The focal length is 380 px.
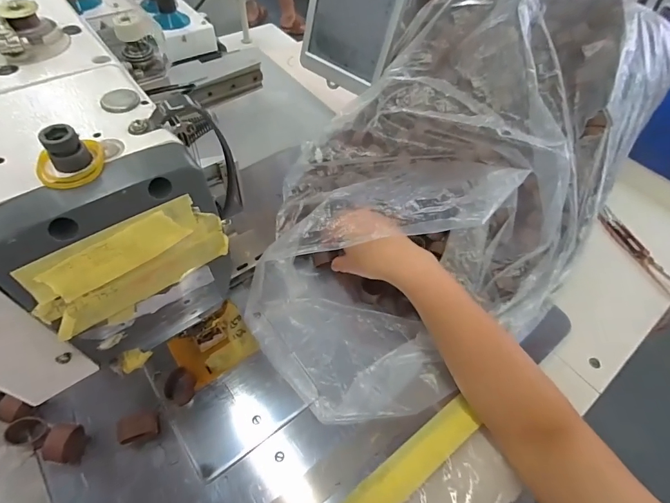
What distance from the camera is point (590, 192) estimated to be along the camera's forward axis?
0.425m

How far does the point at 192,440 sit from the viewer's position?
35.4 centimetres

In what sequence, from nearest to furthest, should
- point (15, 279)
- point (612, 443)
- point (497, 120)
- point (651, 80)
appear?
point (15, 279) → point (497, 120) → point (651, 80) → point (612, 443)

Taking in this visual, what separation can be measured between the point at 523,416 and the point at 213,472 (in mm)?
279

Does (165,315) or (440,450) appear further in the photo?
(440,450)

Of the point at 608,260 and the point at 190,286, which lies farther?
the point at 608,260

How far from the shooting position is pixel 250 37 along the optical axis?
1016 mm

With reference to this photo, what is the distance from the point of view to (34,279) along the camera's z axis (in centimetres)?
18.3

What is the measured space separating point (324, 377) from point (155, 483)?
6.86 inches

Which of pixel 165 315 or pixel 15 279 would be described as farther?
pixel 165 315

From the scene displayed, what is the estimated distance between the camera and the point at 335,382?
1.284 feet

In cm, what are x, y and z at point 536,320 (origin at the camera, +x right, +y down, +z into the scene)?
(21.5, 7.3, 40.3)

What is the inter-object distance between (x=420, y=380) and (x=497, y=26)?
1.410ft

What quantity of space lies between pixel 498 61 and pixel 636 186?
34.4cm

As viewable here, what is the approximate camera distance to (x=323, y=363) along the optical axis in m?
0.402

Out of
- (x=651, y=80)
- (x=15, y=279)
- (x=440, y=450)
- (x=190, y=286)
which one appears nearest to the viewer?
(x=15, y=279)

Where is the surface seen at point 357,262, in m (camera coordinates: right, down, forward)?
(0.023, 0.012, 0.393)

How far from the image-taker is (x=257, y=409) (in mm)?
374

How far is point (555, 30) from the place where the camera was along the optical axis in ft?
1.693

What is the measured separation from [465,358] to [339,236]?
6.47 inches

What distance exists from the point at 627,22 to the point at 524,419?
0.503m

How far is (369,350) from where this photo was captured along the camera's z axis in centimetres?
40.9

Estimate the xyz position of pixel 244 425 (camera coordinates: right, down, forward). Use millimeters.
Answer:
(-87, 167, 365)
